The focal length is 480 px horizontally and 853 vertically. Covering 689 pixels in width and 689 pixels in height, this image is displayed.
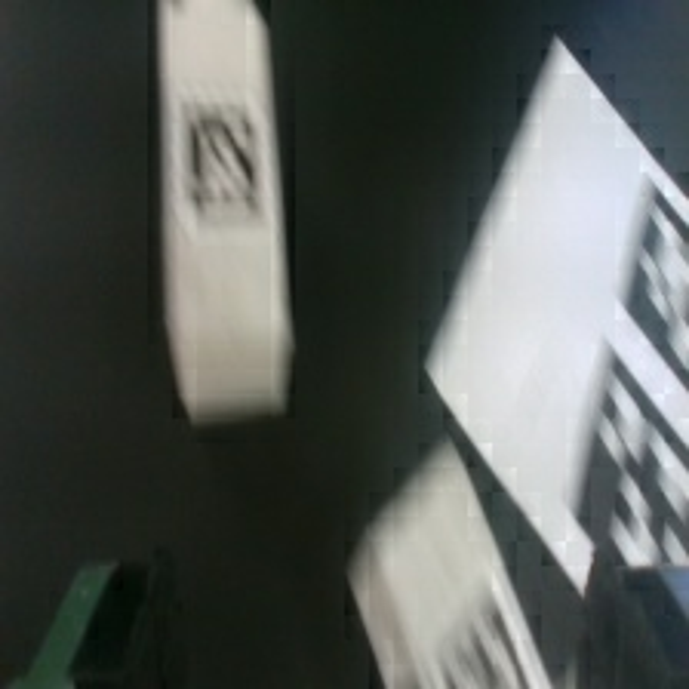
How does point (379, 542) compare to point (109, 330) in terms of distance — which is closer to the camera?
point (379, 542)

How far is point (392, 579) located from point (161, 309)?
91 millimetres

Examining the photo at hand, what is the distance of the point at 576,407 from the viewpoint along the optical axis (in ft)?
0.612

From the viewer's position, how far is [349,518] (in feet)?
0.513

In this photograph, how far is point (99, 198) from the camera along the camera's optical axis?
166 millimetres

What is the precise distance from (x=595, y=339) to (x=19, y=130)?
21.7 cm

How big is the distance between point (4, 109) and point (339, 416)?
0.129 m

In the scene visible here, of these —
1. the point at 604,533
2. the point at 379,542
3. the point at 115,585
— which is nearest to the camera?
the point at 115,585

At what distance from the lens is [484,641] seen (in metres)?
0.124

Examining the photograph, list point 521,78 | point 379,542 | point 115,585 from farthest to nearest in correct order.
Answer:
point 521,78
point 379,542
point 115,585

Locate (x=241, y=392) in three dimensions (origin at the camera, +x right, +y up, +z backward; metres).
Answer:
(-0.034, -0.009, -0.151)

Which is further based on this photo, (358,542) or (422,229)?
(422,229)

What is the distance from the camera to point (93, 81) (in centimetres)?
17.6

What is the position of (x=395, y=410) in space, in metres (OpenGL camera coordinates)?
(0.016, -0.014, -0.170)

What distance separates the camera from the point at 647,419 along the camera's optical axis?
19.2 cm

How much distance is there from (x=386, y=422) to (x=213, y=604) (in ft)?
0.211

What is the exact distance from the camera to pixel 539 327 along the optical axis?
0.192 meters

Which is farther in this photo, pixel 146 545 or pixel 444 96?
pixel 444 96

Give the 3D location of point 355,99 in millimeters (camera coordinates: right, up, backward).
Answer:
(2, 56, -201)

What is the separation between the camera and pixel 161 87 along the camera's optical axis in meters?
0.182

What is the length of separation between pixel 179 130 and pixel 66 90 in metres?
0.062

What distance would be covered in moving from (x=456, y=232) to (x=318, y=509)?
0.086m

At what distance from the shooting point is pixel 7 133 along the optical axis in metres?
0.165
